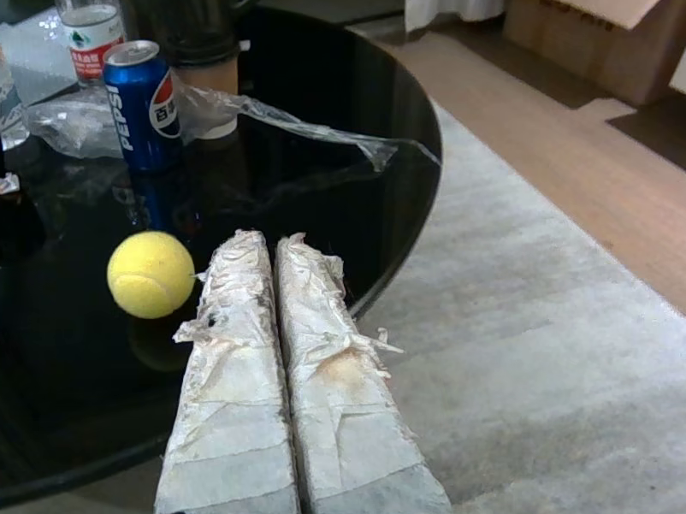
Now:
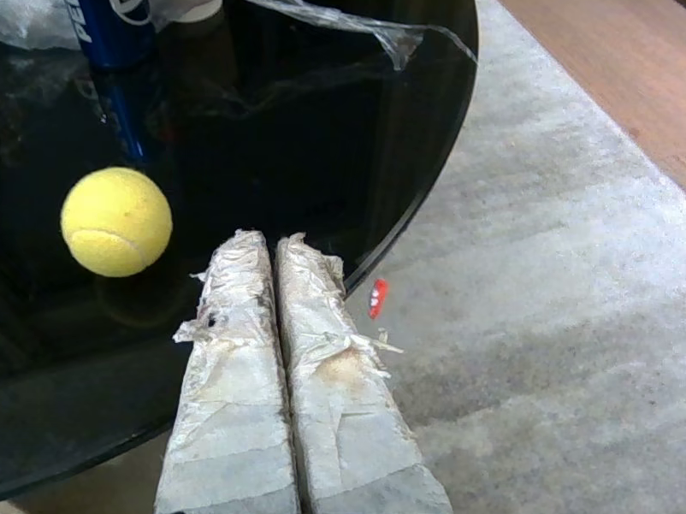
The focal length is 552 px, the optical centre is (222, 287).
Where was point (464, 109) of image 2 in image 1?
[430, 201]
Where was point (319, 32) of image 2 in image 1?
[314, 145]
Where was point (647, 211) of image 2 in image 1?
[626, 311]
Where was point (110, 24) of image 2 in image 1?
[149, 136]
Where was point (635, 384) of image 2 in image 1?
[634, 470]
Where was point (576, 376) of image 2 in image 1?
[575, 462]
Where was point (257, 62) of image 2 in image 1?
[265, 167]
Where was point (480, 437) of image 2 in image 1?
out of view
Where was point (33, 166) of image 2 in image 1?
[81, 242]
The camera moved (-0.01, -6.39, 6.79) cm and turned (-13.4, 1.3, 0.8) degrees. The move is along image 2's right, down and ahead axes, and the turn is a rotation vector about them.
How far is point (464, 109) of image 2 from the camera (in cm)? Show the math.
In image 1: (430, 201)
Lens distortion: small
Corrected for the turn = (430, 201) rotated by (13.4, -1.3, -0.8) degrees = (427, 59)
Disparity in y = 59 - 109 = -50 px
Pixels from centre = 59 - 287 = -228 px
Depth = (focal length · move down - pixels from centre · move ahead) / disparity = (552 · (-6.39) - (-228) · 6.79) / (-50) = (-3527.28 - (-1548.12)) / (-50) = -1979.16 / (-50) = 39.6 cm
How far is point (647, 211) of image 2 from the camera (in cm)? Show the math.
In image 1: (626, 311)
Lens distortion: too large to triangulate
Depth ≈ 82.9 cm
